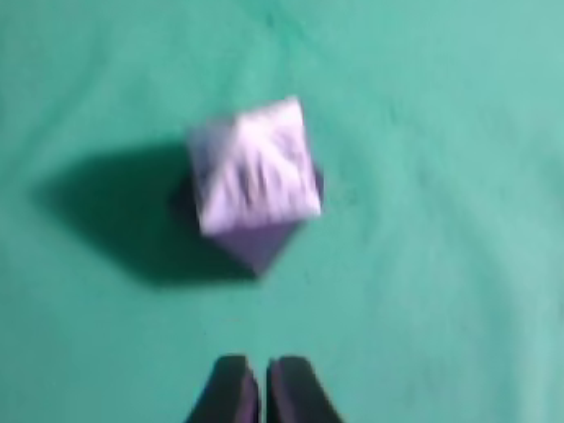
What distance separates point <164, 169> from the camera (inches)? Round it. Its depth is about 19 in.
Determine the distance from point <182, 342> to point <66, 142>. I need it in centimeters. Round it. Somewhere around 14 cm.
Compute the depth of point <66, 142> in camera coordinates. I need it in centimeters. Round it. About 48 cm.
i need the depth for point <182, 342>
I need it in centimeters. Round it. Close to 44 cm.
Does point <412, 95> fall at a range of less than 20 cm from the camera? No.
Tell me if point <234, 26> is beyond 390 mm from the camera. Yes.
